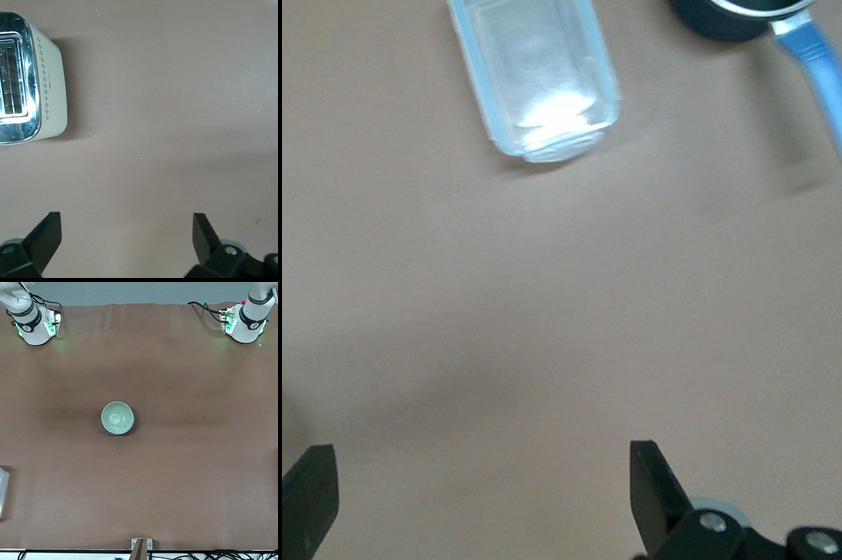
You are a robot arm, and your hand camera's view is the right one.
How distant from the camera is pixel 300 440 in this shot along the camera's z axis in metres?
0.60

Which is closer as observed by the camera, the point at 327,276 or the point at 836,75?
the point at 836,75

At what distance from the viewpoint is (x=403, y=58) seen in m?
0.56

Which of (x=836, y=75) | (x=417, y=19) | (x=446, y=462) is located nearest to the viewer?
(x=836, y=75)

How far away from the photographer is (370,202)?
0.57 metres

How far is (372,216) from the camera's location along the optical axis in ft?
1.89

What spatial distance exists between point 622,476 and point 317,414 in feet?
1.27

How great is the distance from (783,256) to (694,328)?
13.5 centimetres

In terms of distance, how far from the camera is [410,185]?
57.5cm

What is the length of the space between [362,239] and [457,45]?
254 millimetres

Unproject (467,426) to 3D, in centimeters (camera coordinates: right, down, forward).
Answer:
(-11.7, 18.0, 60.9)

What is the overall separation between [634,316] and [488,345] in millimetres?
180

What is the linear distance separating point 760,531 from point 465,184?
0.56 meters

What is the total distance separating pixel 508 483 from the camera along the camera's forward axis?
0.62 m

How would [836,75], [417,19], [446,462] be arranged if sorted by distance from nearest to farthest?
[836,75]
[417,19]
[446,462]

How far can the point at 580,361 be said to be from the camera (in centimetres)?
61.0

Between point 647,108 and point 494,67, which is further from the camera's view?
point 647,108

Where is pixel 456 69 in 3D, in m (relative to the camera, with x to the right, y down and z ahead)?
(-0.124, -0.245, 0.565)

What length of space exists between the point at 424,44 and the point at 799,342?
0.57 m

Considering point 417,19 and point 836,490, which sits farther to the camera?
point 836,490

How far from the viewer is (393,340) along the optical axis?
593 mm

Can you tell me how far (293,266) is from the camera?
57.6 cm

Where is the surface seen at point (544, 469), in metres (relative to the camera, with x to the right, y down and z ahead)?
(-0.022, 0.235, 0.620)
